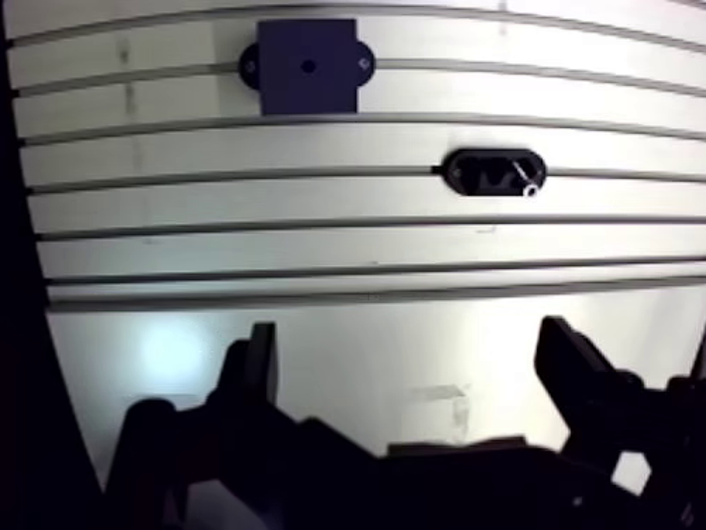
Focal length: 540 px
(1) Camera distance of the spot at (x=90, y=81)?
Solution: 17.2 in
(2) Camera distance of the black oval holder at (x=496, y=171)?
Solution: 19.3 in
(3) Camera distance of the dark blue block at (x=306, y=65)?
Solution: 15.3 in
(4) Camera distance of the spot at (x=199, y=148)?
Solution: 18.6 in
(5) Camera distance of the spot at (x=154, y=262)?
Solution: 20.0 in
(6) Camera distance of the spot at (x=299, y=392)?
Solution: 22.6 in
